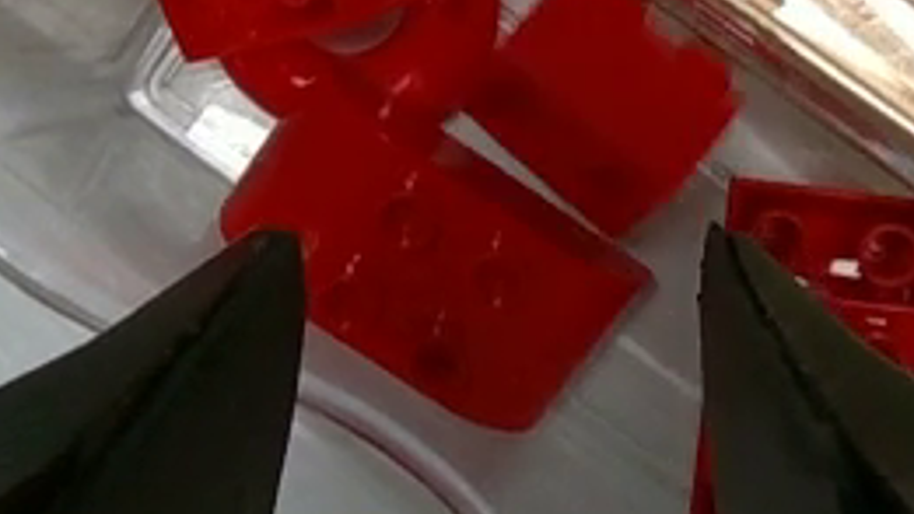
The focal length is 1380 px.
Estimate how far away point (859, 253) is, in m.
0.198
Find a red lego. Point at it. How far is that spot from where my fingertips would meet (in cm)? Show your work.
Where the fingertips would meet: at (499, 264), depth: about 14.9 cm
Red lego: at (607, 106), depth: about 18.9 cm
Ahead = object depth - fingertip depth = 18.9 - 14.9 = 4.0 cm
Right of the fingertips: about 1.3 cm
Down from the fingertips: about -1.7 cm
Total distance = sqrt(ahead^2 + right^2 + down^2) = sqrt(4.0^2 + 1.3^2 + (-1.7)^2) = 4.5 cm
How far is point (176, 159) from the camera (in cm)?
23.6
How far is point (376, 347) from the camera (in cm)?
20.7
